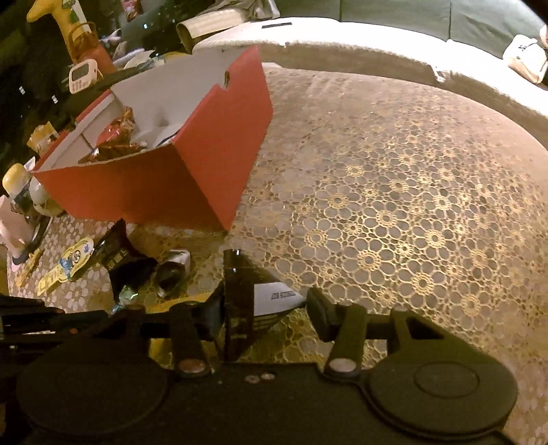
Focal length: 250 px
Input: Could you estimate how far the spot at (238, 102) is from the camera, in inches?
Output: ~9 inches
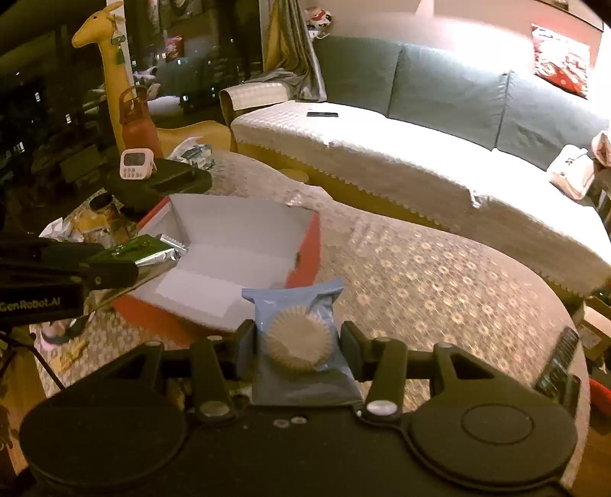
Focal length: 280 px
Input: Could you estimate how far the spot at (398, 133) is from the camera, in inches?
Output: ~46 inches
